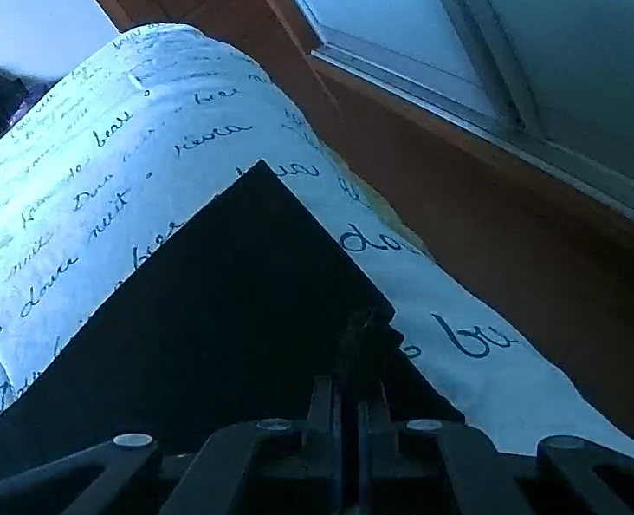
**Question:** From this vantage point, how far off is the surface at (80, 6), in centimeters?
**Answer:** It's about 222.0 cm away.

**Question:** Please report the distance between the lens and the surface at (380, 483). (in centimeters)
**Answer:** I'd estimate 9.2 cm.

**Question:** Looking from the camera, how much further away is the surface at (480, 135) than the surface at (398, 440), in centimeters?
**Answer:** By about 91.6 cm.

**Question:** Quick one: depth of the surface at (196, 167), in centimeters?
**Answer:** Estimated at 31.6 cm.

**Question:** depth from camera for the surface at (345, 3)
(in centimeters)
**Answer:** Roughly 122.8 cm from the viewpoint.

